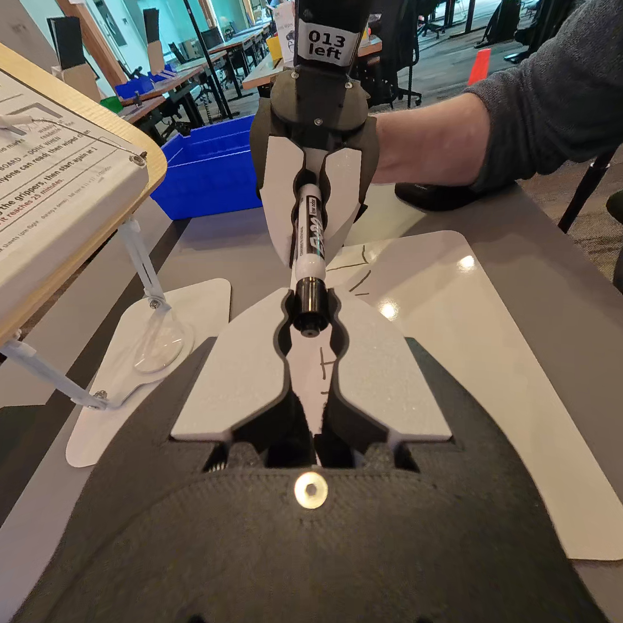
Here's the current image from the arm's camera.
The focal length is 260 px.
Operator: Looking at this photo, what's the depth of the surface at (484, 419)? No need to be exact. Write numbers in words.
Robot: seven centimetres
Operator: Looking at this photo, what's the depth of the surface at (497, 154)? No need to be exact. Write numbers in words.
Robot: thirty-two centimetres
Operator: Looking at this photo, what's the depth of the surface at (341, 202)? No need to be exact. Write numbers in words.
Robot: eighteen centimetres
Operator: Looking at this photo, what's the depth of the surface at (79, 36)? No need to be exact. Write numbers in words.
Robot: one hundred seventy-seven centimetres
